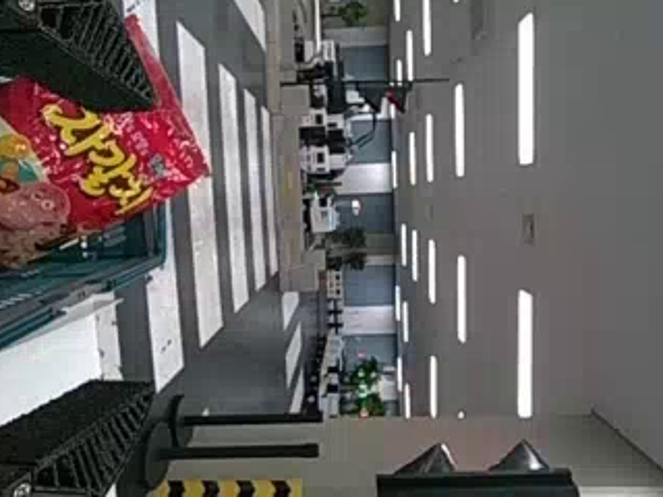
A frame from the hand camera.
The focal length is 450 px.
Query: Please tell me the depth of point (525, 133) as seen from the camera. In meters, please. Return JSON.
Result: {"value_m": 3.976}
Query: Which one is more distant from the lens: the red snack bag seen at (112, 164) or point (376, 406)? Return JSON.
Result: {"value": "point (376, 406)"}
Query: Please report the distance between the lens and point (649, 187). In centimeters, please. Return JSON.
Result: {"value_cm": 240.3}
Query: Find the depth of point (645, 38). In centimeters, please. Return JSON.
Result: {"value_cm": 240.3}
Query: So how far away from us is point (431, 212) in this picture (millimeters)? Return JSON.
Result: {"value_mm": 8610}
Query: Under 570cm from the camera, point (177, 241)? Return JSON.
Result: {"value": true}
